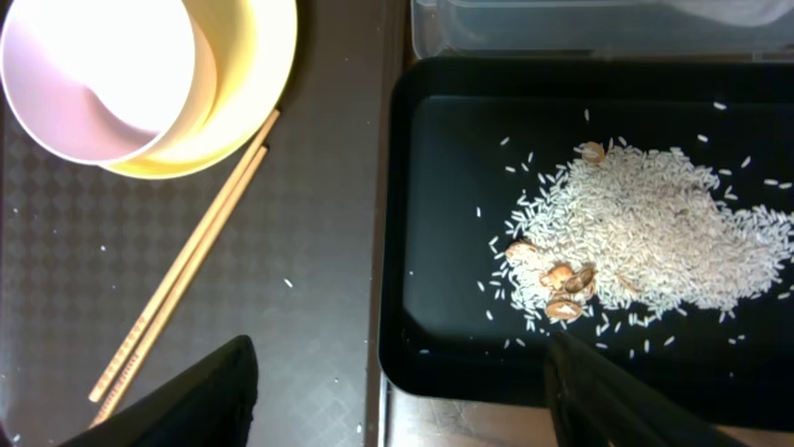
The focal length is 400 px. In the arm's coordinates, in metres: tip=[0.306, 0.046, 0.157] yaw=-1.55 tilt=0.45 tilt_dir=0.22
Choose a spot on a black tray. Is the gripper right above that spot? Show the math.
Black tray: at (467, 101)
Spot straight below the gripper: (418, 279)
Gap right in the image ≈ 0.029 m
Gap up in the image ≈ 0.113 m
Image right, in the arm's axes = (cos(yaw), sin(yaw)) = (cos(-1.55), sin(-1.55)) = (0.021, -1.000)
Image up, in the arm's axes = (-sin(yaw), cos(yaw)) = (1.000, 0.021)
Move = gap right × image right + gap up × image up = 0.029 × (0.021, -1.000) + 0.113 × (1.000, 0.021) = (0.114, -0.027) m
Target = tip + move = (0.306, 0.046) + (0.114, -0.027) = (0.420, 0.019) m
Length of the move = √(0.114² + (-0.027)²) = 0.117 m
Lined up (within 0.02 m)? 0.117 ≥ 0.02, so no
